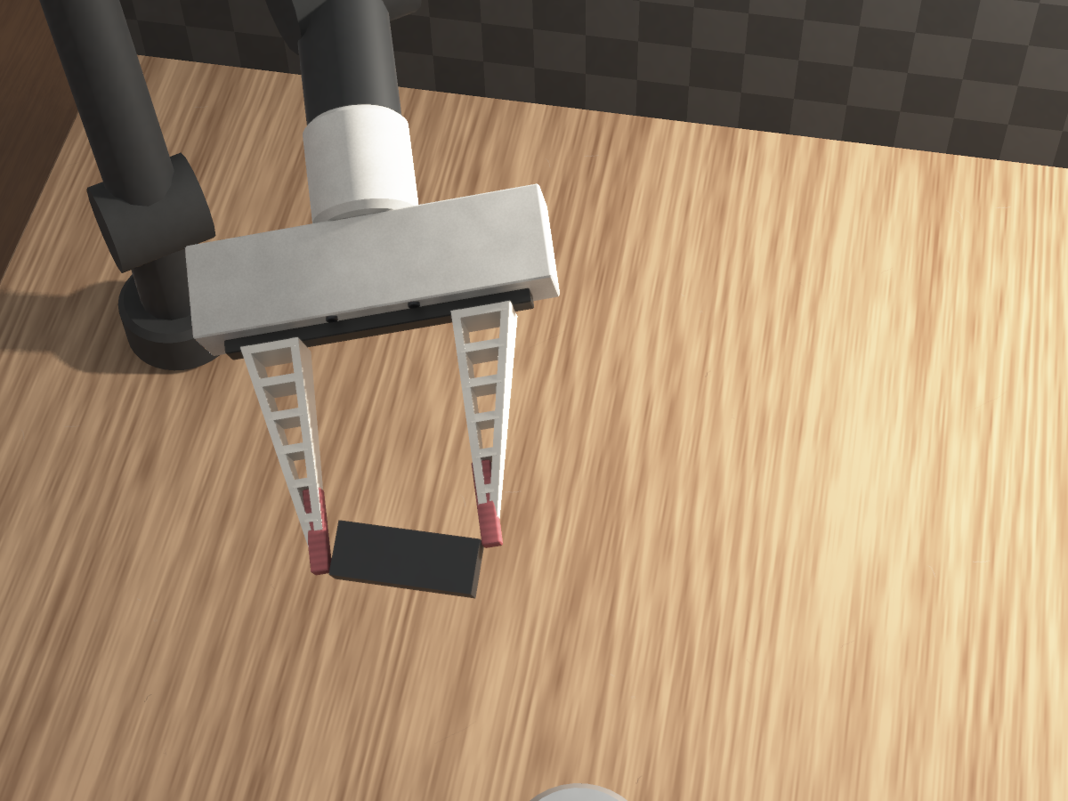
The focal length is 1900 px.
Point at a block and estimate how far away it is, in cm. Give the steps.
Pixel: (407, 559)
Edge pixels: (334, 548), (480, 569)
Span in the image = √((480 - 334)² + (569 - 548)²) = 148 px
Real span ≈ 5.9 cm
Depth = focal length × real span / span in the image = 1900 × 5.9 / 148 = 75.7 cm
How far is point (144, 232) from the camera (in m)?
1.053
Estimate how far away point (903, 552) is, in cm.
106.1
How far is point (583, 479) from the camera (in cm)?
109.4
